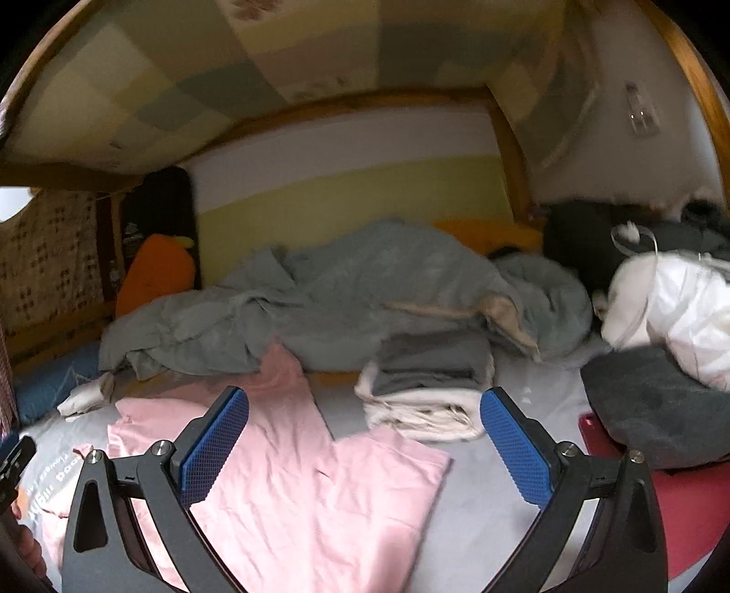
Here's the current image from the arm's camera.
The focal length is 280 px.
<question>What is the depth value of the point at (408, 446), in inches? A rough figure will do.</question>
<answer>11 inches</answer>
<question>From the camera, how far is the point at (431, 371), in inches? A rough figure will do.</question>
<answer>13 inches</answer>
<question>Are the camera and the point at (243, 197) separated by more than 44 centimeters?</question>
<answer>yes</answer>
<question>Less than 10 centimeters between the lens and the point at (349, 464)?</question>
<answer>no</answer>
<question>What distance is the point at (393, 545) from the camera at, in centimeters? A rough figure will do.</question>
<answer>17 centimeters</answer>
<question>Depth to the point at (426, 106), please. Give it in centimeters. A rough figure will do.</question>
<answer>98 centimeters</answer>
